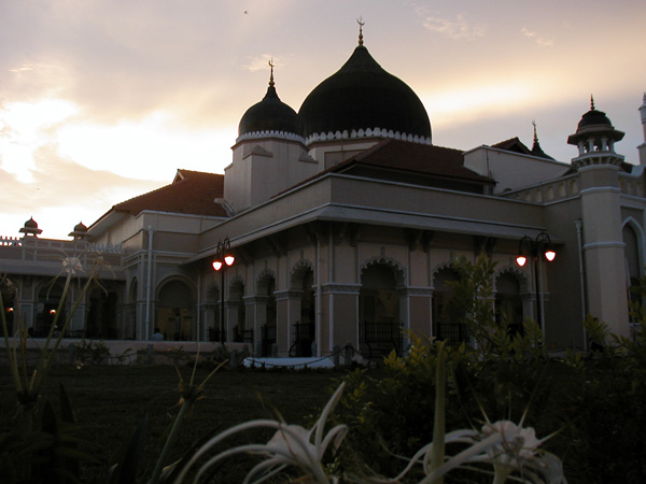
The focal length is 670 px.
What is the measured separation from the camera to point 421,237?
20.2 meters

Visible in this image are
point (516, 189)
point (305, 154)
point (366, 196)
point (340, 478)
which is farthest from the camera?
point (305, 154)

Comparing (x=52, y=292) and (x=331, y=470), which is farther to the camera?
(x=52, y=292)

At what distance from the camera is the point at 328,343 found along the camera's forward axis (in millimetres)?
18469

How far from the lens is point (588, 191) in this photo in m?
20.5

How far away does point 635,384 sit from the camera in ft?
9.66

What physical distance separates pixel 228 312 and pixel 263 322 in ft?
9.33

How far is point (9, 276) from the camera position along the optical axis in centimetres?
2652

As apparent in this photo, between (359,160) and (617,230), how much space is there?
26.5 ft

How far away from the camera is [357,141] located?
91.0 ft

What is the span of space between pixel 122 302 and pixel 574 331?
18.8 metres

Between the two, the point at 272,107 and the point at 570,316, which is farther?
the point at 272,107

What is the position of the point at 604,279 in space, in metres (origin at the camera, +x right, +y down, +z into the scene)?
(8.32, 1.10, 19.86)

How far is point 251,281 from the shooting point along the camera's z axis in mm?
23375

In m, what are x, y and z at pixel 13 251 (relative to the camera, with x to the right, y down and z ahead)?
(-12.85, 0.38, 27.89)

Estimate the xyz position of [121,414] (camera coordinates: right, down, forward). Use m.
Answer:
(-2.30, 1.97, 7.65)

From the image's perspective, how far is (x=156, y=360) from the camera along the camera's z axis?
18.9 m

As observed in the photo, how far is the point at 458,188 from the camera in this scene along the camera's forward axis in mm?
23250

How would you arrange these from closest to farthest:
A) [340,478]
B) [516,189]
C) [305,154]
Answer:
[340,478] → [516,189] → [305,154]

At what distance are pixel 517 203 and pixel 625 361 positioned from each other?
1969 centimetres

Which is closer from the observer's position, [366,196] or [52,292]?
[366,196]

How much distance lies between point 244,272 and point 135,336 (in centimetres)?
659

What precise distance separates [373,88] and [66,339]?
50.6ft
